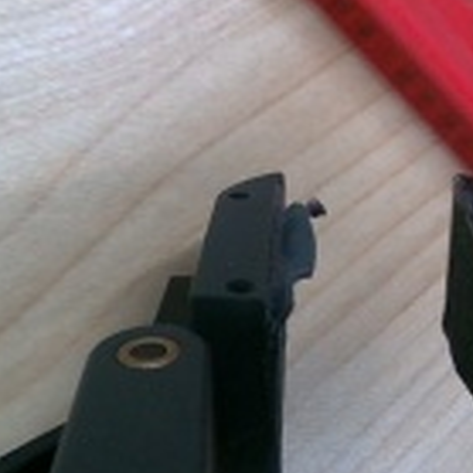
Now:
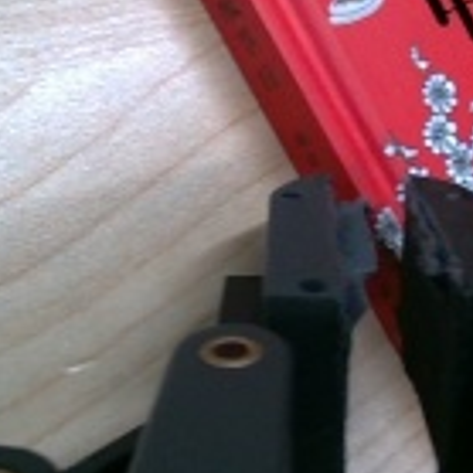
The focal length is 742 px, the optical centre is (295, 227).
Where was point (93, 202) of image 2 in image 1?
[24, 284]
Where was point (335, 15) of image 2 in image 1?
moved
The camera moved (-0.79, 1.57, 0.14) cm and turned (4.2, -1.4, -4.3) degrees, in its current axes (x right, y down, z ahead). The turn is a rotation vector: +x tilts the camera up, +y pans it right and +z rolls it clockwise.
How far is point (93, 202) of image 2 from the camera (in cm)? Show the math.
In image 1: (24, 284)
Lens distortion: small
Corrected for the turn = (24, 284) rotated by (-4.2, 1.4, 4.3) degrees = (37, 318)
Disparity in y = 318 - 202 = 116 px
Pixels from centre = 318 - 227 = 91 px
Depth = (focal length * move down - pixels from centre * move ahead) / disparity = (742 * 1.57 - 91 * 0.14) / 116 = (1164.94 - 12.74) / 116 = 1152.2 / 116 = 9.9 cm
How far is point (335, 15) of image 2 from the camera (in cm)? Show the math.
In image 1: it moved, so can't triangulate
Depth: about 11.2 cm
